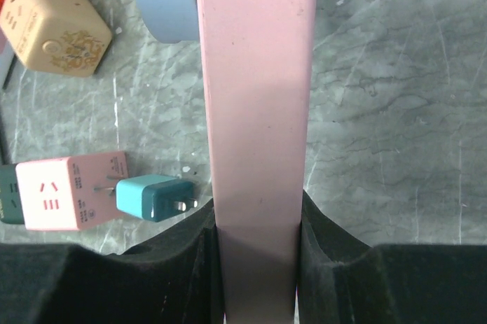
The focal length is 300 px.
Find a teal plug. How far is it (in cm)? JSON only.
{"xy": [153, 196], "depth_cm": 22.3}
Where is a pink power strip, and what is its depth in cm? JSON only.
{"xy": [66, 184], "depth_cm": 23.3}
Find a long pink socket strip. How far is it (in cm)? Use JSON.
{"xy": [256, 21], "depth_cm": 7.1}
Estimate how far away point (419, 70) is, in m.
0.17
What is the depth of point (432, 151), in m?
0.17
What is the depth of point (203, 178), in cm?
25.0
